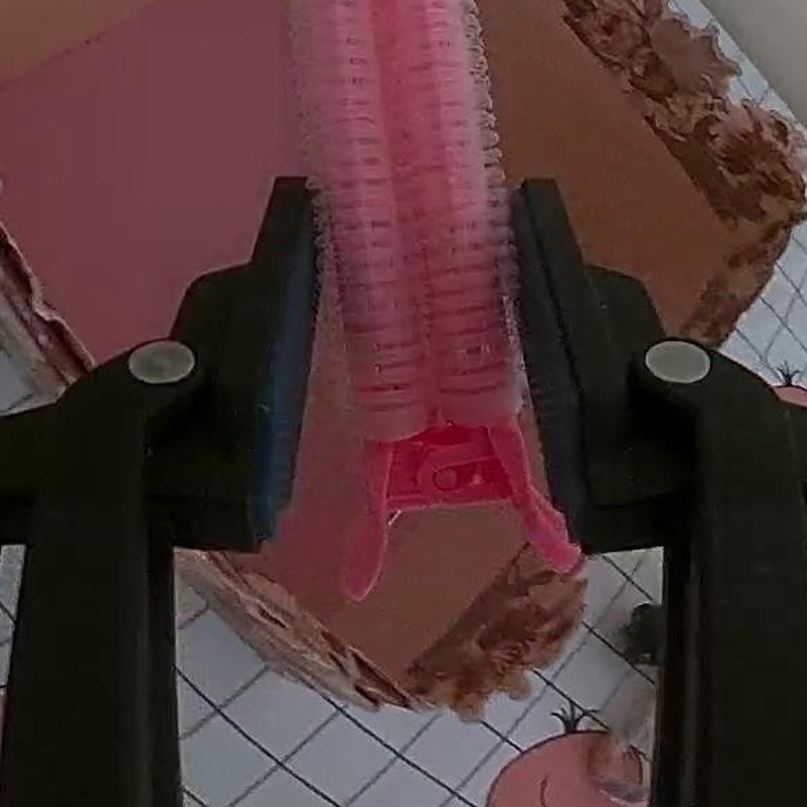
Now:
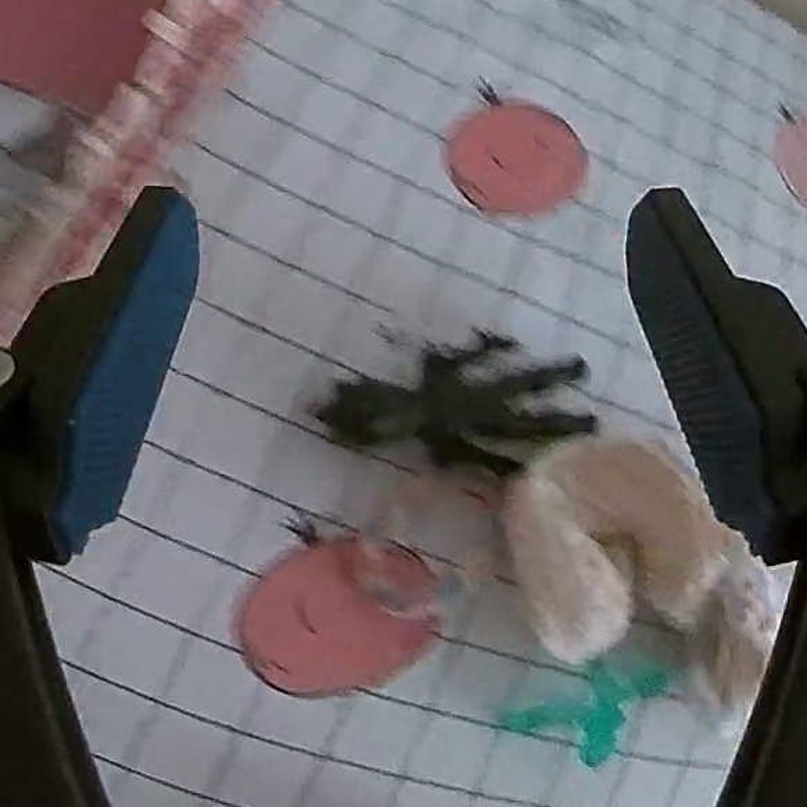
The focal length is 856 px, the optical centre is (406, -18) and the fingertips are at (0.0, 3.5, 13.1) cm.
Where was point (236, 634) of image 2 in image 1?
[487, 798]
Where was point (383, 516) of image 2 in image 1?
[635, 723]
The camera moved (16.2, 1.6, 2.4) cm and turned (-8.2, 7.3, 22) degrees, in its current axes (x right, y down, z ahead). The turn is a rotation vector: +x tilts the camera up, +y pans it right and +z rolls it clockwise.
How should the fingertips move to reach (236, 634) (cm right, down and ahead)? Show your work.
Same point in image 1: (487, 798)
Lens distortion: too large to triangulate
Estimated depth ≈ 22.2 cm
Right of the camera ≈ -5.7 cm
Down from the camera ≈ 22.0 cm
Offset = (right, down, depth) - fingertips = (-5.7, 22.0, 22.2) - (0.0, 3.5, 13.1) = (-5.7, 18.5, 9.1) cm
If I closed now, would that point be between the fingertips? no
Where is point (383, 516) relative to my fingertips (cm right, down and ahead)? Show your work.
Same point in image 1: (635, 723)
Lens distortion: too large to triangulate
Estimated depth ≈ 26.6 cm
Right of the camera ≈ -0.8 cm
Down from the camera ≈ 19.3 cm
Offset = (right, down, depth) - fingertips = (-0.8, 19.3, 26.6) - (0.0, 3.5, 13.1) = (-0.8, 15.8, 13.5) cm
If I closed now, would that point be between the fingertips? no
